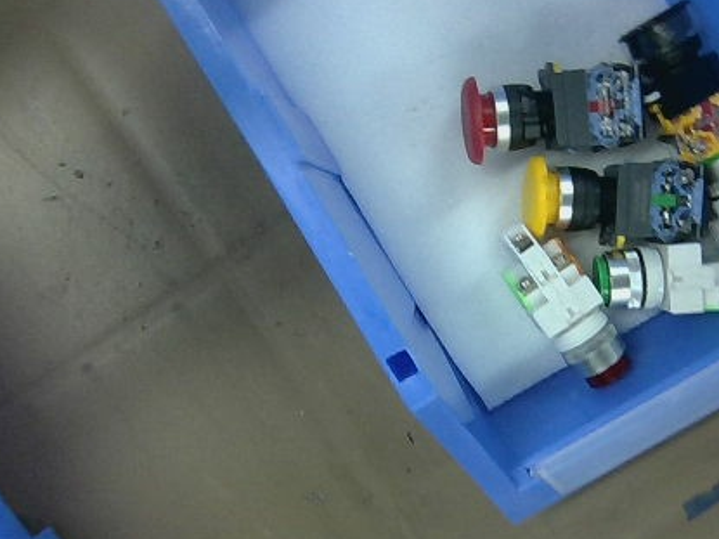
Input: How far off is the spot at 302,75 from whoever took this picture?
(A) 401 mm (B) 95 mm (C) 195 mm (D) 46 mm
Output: (A)
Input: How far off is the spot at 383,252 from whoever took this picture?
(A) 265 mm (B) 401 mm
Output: (B)
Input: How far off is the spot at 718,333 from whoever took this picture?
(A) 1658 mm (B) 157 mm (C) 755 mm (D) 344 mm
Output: (D)
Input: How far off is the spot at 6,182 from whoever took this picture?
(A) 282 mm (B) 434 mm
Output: (B)
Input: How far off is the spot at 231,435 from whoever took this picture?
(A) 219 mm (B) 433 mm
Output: (B)
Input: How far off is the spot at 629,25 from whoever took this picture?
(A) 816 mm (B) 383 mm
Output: (B)
